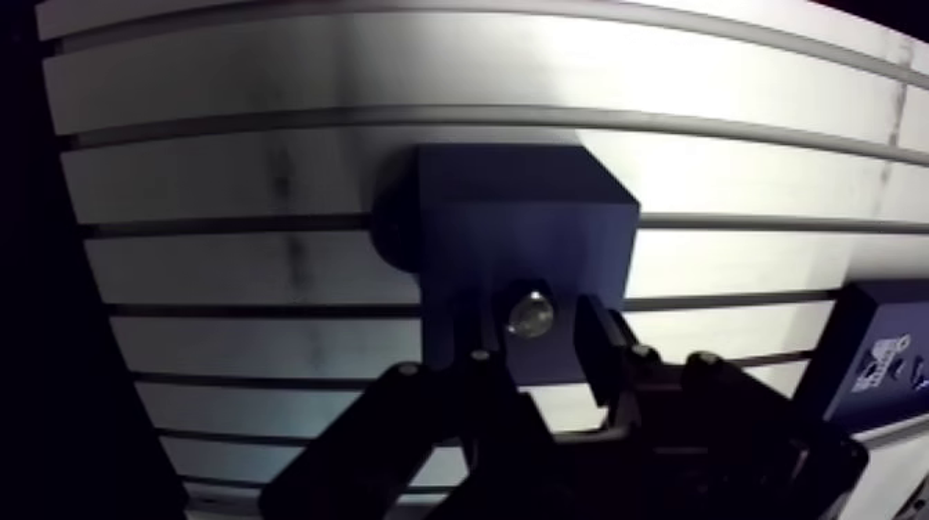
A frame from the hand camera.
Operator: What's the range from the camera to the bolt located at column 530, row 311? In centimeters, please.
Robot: 17.8 cm from the camera.
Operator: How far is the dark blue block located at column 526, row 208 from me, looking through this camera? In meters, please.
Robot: It's about 0.170 m away.
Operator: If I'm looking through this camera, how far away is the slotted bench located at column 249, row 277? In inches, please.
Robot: Depth: 10.1 in.
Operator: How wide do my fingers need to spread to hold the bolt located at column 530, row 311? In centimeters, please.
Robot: I'd estimate 1.7 cm.
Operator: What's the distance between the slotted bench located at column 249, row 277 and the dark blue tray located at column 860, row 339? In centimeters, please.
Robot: That's roughly 37.0 cm.
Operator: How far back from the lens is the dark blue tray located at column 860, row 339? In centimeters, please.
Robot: 26.3 cm.
